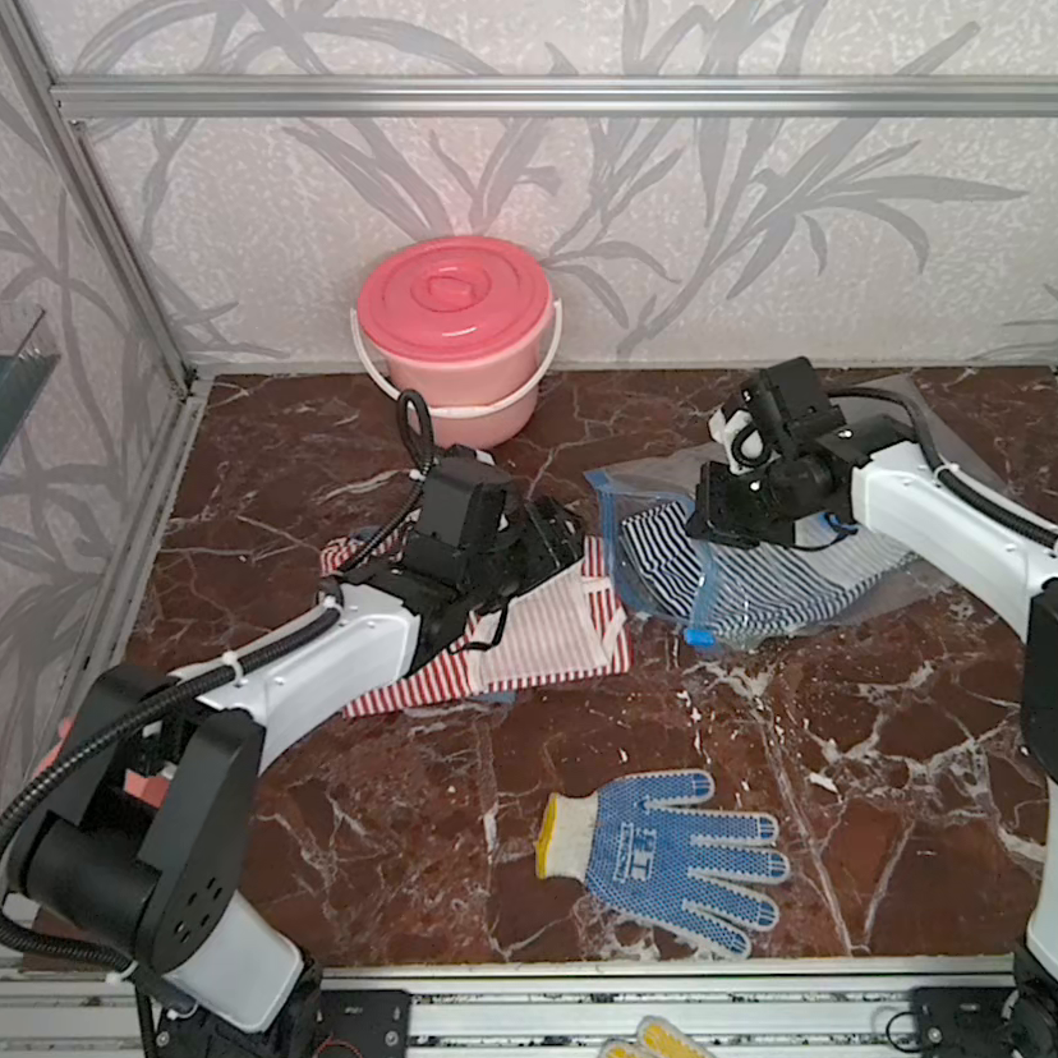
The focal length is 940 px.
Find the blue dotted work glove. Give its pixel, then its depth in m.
(643, 846), 0.846 m
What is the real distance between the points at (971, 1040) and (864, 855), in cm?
15.5
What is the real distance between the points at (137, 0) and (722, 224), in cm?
65.0
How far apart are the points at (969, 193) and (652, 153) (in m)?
0.37
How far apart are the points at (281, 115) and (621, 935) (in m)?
0.87
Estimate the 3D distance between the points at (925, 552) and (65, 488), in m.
0.89
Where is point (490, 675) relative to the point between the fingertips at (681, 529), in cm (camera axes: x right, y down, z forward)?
-19.0, 14.1, -2.0
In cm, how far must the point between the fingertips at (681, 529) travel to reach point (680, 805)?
26.0
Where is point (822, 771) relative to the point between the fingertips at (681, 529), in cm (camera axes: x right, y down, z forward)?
12.9, 22.6, -4.6
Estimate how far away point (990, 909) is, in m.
0.82
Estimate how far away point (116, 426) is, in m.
1.13
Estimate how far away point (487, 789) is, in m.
0.89
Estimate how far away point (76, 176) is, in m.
1.00
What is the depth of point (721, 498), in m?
0.85
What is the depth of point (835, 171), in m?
1.06
